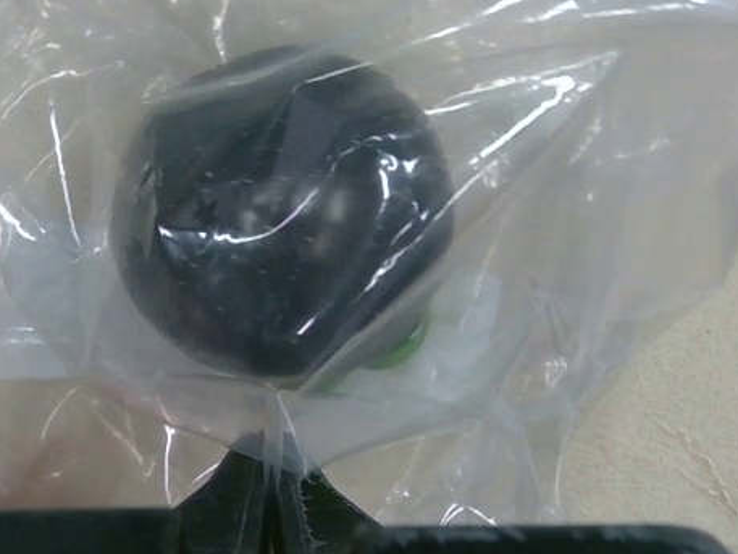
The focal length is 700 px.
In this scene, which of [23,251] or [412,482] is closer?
[23,251]

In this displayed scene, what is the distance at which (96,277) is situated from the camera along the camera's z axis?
15.8cm

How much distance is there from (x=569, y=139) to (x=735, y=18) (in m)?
0.053

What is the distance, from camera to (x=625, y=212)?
0.190 metres

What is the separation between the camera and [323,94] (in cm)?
16.2

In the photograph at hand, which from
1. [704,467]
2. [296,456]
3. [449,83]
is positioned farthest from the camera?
[704,467]

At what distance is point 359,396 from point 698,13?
0.131 metres

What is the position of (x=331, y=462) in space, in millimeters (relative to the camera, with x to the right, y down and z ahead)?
(-10, 48, 181)

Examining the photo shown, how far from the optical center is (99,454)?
0.168 meters

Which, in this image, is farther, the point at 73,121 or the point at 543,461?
the point at 543,461

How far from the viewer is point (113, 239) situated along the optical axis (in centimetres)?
15.4

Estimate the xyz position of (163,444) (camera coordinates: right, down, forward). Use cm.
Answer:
(-5.1, 4.2, 17.1)

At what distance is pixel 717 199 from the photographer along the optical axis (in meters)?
0.195

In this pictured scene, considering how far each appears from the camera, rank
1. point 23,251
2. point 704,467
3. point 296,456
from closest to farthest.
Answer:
point 296,456, point 23,251, point 704,467

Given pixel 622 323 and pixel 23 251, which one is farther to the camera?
pixel 622 323

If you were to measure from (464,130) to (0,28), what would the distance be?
0.373 ft

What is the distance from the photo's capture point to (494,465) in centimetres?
19.1

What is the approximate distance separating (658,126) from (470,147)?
0.162 feet

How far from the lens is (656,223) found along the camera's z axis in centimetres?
19.2

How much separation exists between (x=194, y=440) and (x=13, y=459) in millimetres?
45

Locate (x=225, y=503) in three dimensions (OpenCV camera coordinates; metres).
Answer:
(-0.020, 0.031, 0.095)

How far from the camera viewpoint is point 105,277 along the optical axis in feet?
0.520

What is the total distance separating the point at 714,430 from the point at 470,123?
10.8 cm
